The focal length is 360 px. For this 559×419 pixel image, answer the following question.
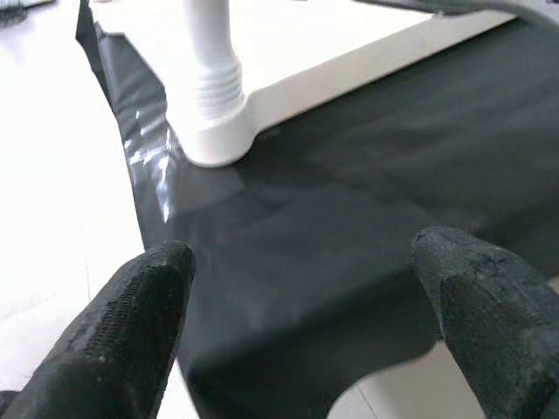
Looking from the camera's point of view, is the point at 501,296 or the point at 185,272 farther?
the point at 185,272

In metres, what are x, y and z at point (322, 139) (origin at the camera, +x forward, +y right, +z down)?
(0.248, 0.027, -0.050)

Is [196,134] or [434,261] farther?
[196,134]

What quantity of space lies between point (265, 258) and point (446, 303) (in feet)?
0.415

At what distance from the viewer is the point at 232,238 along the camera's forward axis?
208 mm

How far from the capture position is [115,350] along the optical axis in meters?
0.062

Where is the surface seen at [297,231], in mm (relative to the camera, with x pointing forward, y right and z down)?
(204, 8, 12)

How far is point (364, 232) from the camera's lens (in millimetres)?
195

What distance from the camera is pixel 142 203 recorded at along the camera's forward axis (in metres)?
0.247

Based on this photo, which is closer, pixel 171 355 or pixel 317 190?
pixel 171 355

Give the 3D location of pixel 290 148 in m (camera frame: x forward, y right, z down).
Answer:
(0.247, 0.005, -0.043)

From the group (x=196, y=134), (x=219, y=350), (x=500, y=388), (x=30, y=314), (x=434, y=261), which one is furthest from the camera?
(x=30, y=314)

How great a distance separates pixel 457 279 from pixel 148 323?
0.065 meters

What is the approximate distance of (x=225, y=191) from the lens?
233 millimetres

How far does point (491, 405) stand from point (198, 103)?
208 mm

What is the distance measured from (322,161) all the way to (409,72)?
4.48 inches

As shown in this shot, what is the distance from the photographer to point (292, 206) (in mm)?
216

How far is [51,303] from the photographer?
1.046 m

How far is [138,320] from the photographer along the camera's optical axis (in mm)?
69

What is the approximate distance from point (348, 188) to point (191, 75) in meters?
0.116

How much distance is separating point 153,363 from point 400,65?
0.886 ft

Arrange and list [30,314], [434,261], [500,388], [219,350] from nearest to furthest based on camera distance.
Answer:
[500,388] → [434,261] → [219,350] → [30,314]

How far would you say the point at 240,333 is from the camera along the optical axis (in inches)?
6.76
